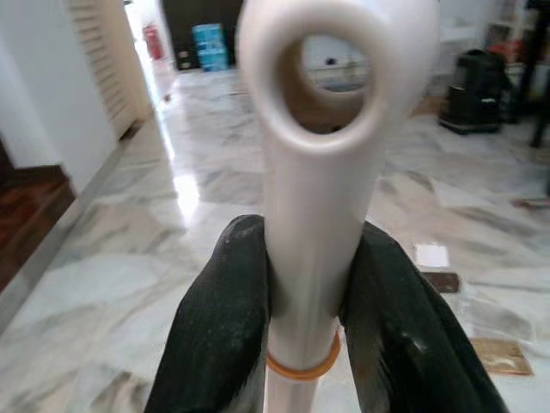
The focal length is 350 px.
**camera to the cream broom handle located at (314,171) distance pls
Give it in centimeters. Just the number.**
5.9

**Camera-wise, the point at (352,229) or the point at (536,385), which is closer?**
point at (352,229)

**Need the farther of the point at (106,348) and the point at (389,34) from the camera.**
point at (106,348)

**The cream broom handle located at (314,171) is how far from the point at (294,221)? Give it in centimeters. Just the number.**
1.1

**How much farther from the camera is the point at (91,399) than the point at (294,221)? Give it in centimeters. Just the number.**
75.9

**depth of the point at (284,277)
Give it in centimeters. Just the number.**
7.6

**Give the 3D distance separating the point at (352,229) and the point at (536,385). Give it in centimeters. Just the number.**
99.9

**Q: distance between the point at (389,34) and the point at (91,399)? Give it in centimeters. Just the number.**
101.5

